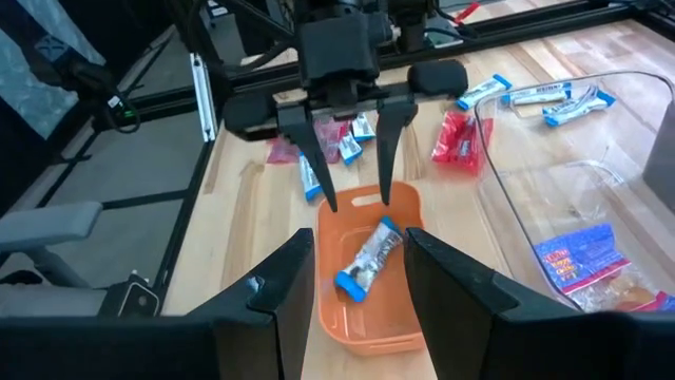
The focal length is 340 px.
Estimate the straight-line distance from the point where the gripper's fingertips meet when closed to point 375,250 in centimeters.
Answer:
24.2

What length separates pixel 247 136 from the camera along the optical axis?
0.291m

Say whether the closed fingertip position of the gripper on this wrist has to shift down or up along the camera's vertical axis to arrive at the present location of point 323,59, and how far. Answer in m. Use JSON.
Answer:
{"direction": "up", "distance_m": 0.100}

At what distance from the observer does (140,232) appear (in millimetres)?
1625

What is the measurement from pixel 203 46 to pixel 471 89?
0.446 m

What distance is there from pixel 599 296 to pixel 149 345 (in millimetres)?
349

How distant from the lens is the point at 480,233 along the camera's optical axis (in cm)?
35.5

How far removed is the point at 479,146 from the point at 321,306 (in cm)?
29.6

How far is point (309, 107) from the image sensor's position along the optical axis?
0.267 meters

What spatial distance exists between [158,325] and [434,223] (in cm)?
36.5

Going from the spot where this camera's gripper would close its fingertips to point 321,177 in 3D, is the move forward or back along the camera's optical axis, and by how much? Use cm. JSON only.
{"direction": "forward", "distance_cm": 16.5}

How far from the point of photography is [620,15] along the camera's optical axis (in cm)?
56.5

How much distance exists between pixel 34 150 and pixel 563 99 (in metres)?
2.767

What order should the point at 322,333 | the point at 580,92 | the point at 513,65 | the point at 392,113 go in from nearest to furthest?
1. the point at 392,113
2. the point at 322,333
3. the point at 580,92
4. the point at 513,65

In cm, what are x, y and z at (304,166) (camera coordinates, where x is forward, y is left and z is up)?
(46.7, 4.2, 3.0)

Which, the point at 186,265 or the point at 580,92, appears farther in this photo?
the point at 580,92

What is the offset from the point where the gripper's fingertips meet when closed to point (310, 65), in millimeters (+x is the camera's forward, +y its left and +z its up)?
(112, 27, 97)

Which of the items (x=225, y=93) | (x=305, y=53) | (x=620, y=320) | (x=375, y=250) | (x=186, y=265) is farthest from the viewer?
(x=225, y=93)

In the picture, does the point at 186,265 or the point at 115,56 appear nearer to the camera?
the point at 186,265

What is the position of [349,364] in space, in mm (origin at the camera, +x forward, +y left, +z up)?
(294, -12, -152)

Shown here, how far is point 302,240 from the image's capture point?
0.307 ft

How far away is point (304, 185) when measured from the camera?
44.5 cm

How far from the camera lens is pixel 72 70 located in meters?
0.566

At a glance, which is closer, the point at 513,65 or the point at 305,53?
the point at 305,53

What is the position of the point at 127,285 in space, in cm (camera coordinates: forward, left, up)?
(33.2, 20.3, -9.5)

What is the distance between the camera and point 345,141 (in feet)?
1.563

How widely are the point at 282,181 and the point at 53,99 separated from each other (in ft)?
8.459
